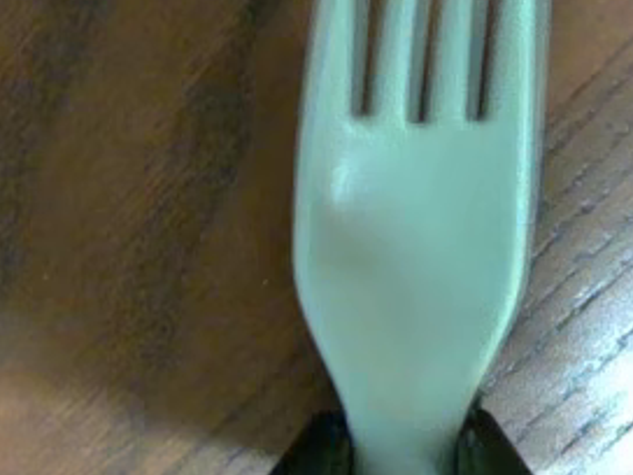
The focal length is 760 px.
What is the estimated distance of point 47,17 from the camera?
8.6 cm

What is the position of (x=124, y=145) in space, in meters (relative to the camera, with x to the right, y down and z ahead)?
(-0.022, -0.011, 0.090)

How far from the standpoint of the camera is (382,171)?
83 millimetres

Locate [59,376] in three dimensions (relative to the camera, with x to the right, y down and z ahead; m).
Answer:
(-0.032, 0.017, 0.102)

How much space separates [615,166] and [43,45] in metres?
0.066

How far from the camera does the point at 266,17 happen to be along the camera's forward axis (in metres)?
0.082

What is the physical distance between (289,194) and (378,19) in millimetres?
22

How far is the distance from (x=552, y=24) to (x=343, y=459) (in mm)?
54

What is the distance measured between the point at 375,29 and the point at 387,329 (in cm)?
3.4

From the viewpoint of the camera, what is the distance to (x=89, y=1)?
0.278 feet

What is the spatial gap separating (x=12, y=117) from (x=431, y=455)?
63mm

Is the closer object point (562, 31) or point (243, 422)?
point (562, 31)

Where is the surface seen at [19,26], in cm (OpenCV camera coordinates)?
(-3.3, -2.4, 8.7)

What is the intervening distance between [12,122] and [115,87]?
0.52 inches

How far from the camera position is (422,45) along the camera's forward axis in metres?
0.081

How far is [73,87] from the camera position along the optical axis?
8.8cm

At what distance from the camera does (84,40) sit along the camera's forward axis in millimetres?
86

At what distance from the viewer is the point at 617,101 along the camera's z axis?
0.260 feet

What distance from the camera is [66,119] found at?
0.090 metres
